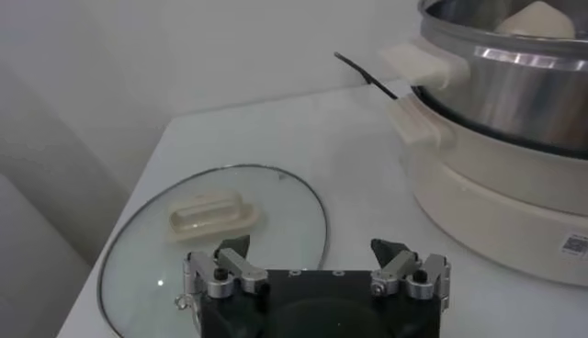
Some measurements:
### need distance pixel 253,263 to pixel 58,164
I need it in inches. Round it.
Approximately 26in.

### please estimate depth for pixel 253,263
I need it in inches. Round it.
Approximately 14in.

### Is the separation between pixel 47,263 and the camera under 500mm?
Nope.

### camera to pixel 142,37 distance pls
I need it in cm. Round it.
Approximately 58cm.

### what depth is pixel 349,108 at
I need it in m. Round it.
Approximately 0.61m.

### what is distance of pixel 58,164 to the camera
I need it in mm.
Approximately 722mm.

